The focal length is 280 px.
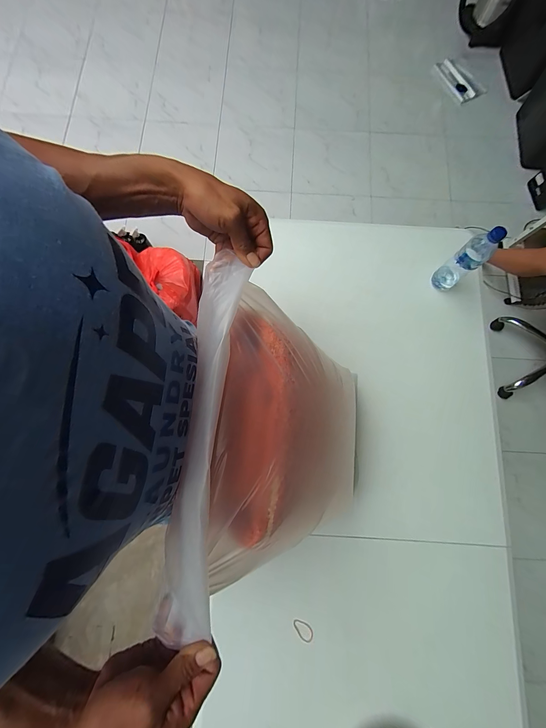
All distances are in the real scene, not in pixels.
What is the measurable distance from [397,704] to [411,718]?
0.032 metres

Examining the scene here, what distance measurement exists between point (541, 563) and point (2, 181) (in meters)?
2.253

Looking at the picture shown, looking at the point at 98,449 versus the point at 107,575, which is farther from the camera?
the point at 107,575

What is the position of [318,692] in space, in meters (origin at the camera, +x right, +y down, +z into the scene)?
(0.111, 0.792, 0.668)

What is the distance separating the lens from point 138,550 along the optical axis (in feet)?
4.379

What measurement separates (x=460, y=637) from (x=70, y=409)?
38.11 inches

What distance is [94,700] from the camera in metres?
0.256

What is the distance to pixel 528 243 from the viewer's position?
1.539m

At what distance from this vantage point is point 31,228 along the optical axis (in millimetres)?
153

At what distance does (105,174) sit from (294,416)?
0.380 meters

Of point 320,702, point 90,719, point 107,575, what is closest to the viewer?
point 90,719

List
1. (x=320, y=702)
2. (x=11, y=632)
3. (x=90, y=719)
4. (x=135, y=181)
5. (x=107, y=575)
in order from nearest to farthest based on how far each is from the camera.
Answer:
(x=11, y=632)
(x=90, y=719)
(x=135, y=181)
(x=320, y=702)
(x=107, y=575)

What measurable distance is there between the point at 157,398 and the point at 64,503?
9.5cm

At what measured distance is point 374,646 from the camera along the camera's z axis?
0.687 metres

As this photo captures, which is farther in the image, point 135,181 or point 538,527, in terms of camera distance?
point 538,527

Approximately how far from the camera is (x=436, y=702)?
0.622m

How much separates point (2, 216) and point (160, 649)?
0.432m

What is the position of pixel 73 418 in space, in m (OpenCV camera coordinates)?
(-0.120, 0.033, 0.167)

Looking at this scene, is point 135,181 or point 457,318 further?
point 457,318

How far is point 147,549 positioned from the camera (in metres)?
1.333

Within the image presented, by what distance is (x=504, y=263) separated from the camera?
1.356 metres

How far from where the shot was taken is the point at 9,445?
136 mm

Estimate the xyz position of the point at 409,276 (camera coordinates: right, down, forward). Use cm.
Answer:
(40.2, -25.8, 81.5)
